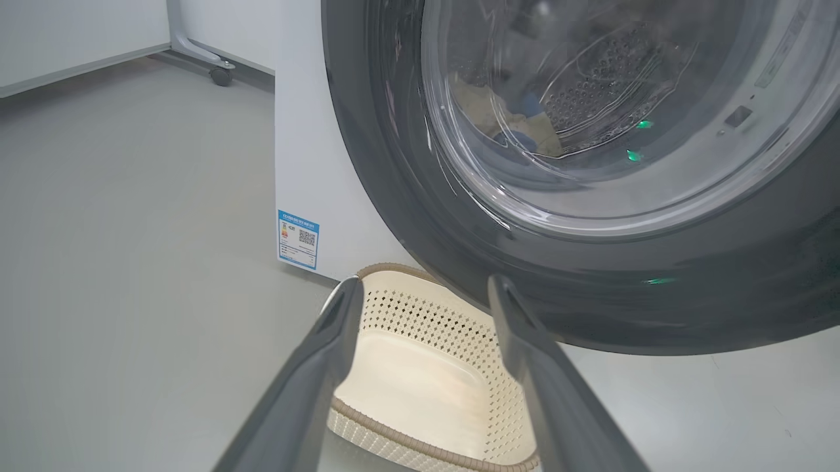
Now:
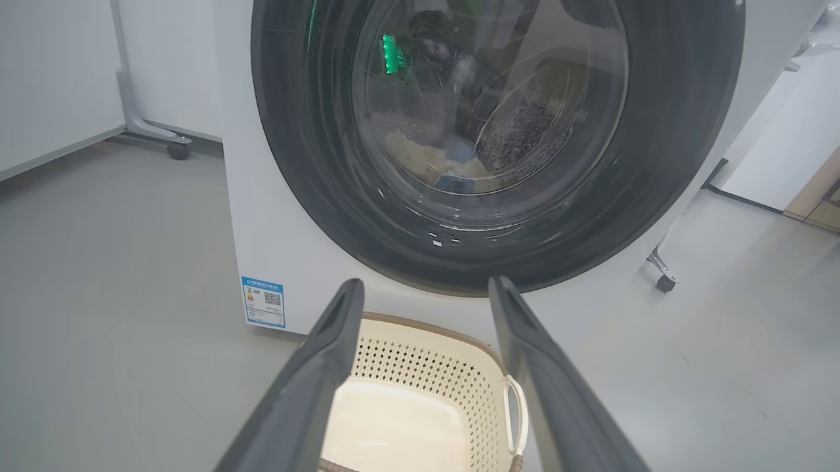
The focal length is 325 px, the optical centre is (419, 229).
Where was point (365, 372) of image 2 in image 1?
[384, 325]
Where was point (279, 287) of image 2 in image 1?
[316, 226]
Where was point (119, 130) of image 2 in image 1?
[163, 47]
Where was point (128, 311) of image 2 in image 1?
[162, 230]
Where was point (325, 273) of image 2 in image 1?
[364, 219]
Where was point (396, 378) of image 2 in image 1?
[415, 335]
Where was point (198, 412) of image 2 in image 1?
[223, 338]
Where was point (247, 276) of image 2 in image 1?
[283, 211]
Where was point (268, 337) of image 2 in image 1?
[297, 277]
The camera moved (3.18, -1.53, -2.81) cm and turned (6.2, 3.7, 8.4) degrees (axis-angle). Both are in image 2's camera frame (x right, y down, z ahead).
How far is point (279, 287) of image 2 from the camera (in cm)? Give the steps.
Match in image 1: (316, 226)
Lens distortion: small
With the camera's turn undone = (316, 226) rotated by (-6.2, -3.7, -8.4) degrees = (295, 279)
Shift in x = 295 - 279 = 16 px
Pixels from centre = 295 - 419 = -124 px
Depth = (focal length * move right - pixels from centre * move ahead) / shift = (325 * 3.18 - (-124) * (-2.81)) / 16 = (1033.5 - 348.44) / 16 = 685.06 / 16 = 42.8 cm
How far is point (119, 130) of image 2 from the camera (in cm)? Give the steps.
Match in image 1: (163, 47)
Lens distortion: too large to triangulate
Estimated depth: about 78.8 cm
